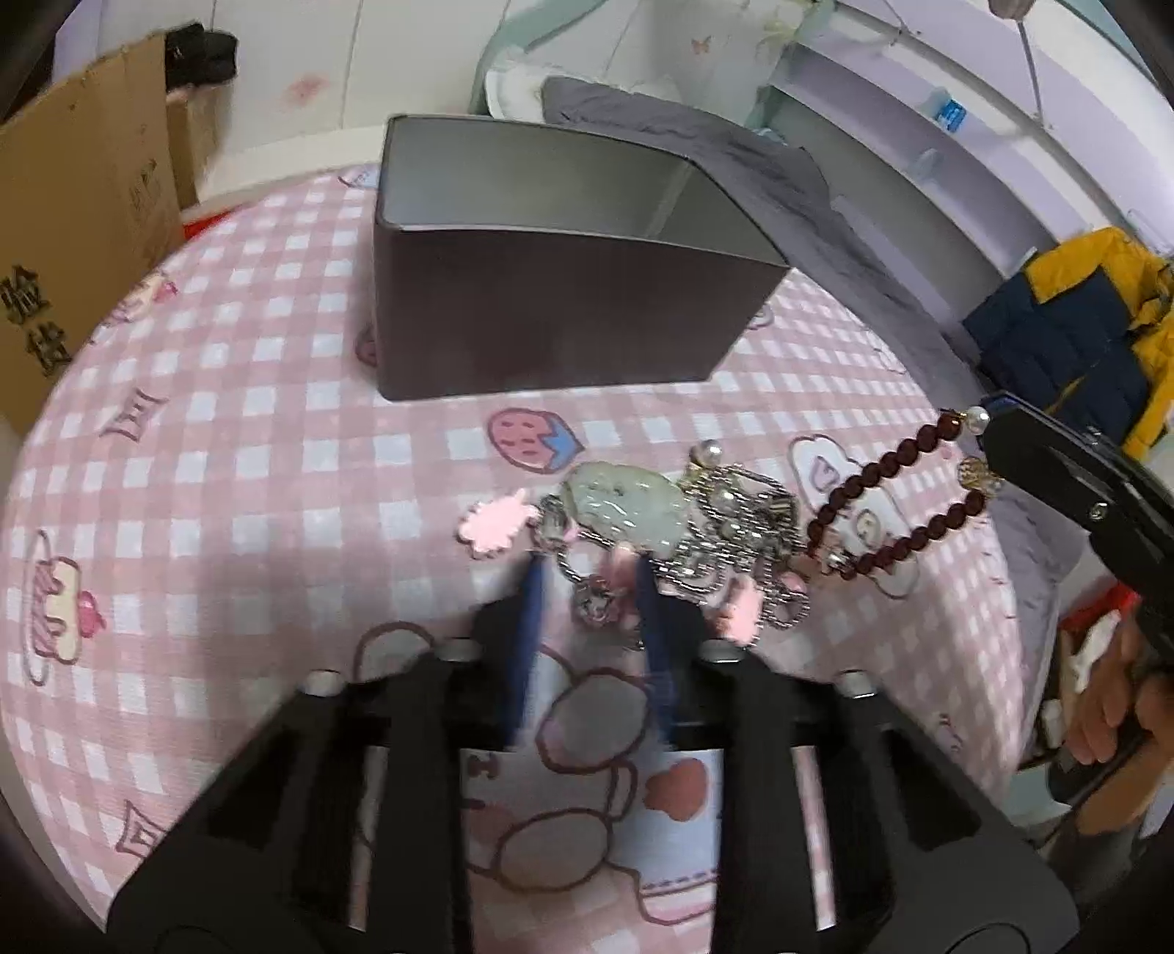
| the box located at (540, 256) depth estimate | 11.1 centimeters |
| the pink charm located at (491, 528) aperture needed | 1.4 centimeters |
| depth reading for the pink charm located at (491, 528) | 12.5 centimeters |
